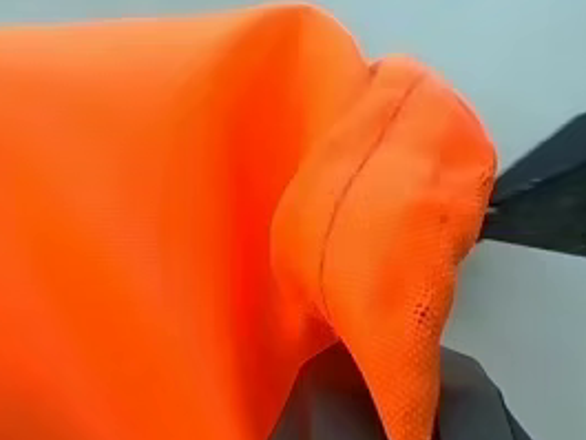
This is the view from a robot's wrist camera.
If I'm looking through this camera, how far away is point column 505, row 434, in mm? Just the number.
70

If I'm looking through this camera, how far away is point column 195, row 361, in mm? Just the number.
96

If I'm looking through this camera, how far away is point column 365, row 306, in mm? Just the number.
75

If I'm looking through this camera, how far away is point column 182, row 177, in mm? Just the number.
102

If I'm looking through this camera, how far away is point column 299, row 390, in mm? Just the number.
78

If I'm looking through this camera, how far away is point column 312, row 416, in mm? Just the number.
72

